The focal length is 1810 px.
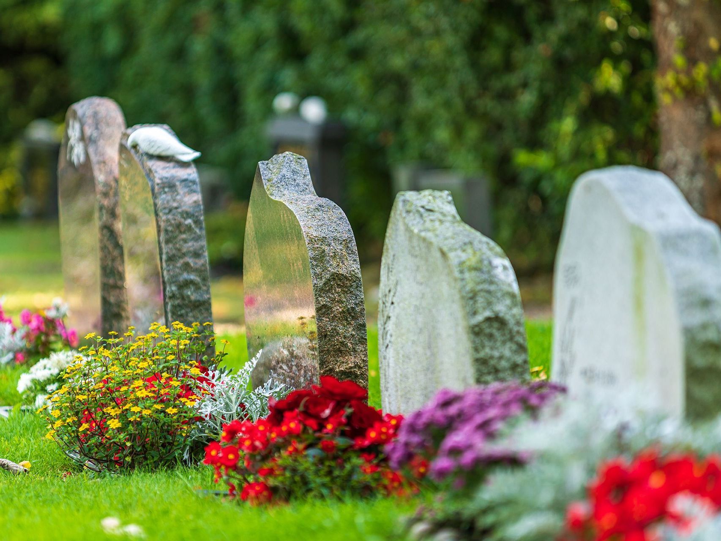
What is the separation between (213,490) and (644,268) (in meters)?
2.53

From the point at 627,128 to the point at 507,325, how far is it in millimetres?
12792

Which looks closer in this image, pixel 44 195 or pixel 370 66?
pixel 370 66

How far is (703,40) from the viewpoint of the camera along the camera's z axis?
1448cm

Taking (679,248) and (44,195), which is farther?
(44,195)

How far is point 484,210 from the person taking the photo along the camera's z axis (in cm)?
1922

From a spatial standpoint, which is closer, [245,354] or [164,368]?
[164,368]

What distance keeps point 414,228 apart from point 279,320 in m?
2.10

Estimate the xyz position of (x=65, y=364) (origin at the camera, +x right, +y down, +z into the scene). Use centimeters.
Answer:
(-180, 57, 1103)

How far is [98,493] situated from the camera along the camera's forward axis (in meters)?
7.59

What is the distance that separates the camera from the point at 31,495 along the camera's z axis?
7.70 meters

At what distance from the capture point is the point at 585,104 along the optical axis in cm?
1853

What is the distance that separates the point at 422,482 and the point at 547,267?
1714cm

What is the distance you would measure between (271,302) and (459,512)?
3.74 meters

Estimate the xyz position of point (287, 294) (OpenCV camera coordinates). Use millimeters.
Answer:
(-354, 117, 8766)

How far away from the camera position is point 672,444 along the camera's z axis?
495cm

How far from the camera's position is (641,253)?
539 centimetres

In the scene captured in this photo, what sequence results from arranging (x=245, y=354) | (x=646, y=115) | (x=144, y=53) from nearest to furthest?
(x=245, y=354) → (x=646, y=115) → (x=144, y=53)

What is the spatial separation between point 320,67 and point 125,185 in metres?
16.0

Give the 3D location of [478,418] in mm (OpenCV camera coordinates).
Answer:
(358, 449, 5473)

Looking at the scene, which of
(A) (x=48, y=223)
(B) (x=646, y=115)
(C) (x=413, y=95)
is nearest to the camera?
(B) (x=646, y=115)

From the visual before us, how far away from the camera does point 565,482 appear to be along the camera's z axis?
4730 millimetres

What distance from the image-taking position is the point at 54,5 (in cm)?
4237
